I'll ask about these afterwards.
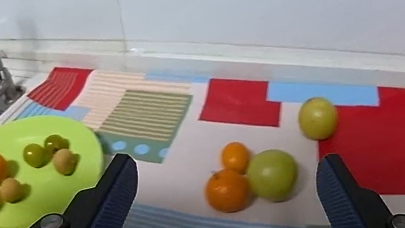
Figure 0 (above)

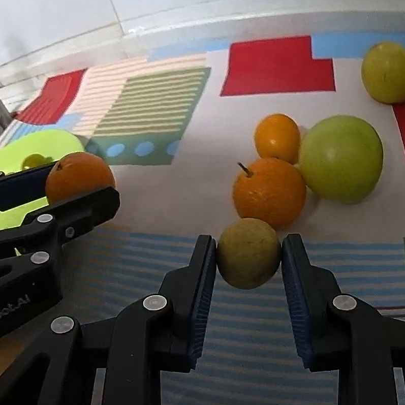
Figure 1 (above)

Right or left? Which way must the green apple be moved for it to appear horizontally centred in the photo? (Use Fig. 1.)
Left.
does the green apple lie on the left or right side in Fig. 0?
Right.
